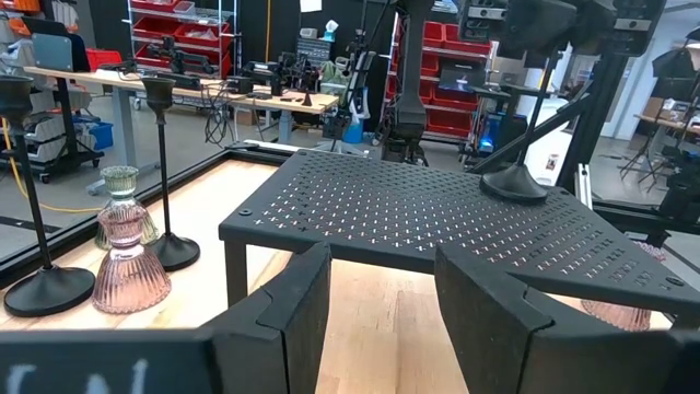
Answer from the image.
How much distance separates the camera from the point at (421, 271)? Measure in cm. Roughly 23 cm.
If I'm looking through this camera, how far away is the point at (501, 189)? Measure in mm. I'd estimate 359 mm.
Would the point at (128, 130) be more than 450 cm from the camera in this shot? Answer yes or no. no
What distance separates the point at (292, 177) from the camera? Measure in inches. 13 in, roughly.
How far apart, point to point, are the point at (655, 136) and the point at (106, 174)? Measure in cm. Straight line: 555 cm.
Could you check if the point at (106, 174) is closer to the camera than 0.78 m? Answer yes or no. yes
